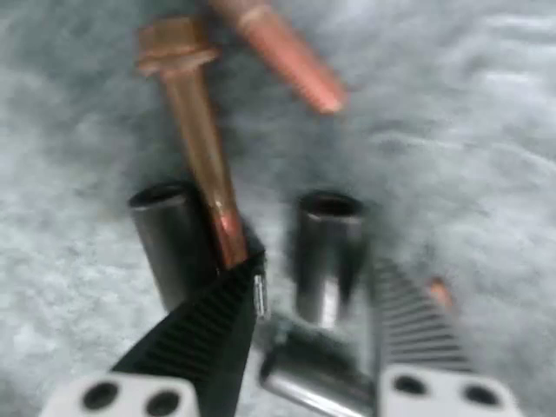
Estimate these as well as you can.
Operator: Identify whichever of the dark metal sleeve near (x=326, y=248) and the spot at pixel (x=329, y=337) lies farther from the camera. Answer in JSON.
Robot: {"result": "spot at pixel (x=329, y=337)"}
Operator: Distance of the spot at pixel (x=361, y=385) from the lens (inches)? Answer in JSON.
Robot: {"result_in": 5.0}
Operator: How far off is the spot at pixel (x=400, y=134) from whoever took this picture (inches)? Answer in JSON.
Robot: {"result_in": 4.2}
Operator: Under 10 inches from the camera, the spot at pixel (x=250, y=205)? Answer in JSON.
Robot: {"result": true}
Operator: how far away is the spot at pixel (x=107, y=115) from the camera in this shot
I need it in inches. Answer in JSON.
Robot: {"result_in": 4.2}
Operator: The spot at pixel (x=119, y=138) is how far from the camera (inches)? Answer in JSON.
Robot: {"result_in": 4.2}
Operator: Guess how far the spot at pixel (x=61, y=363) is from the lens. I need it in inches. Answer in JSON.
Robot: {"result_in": 5.4}
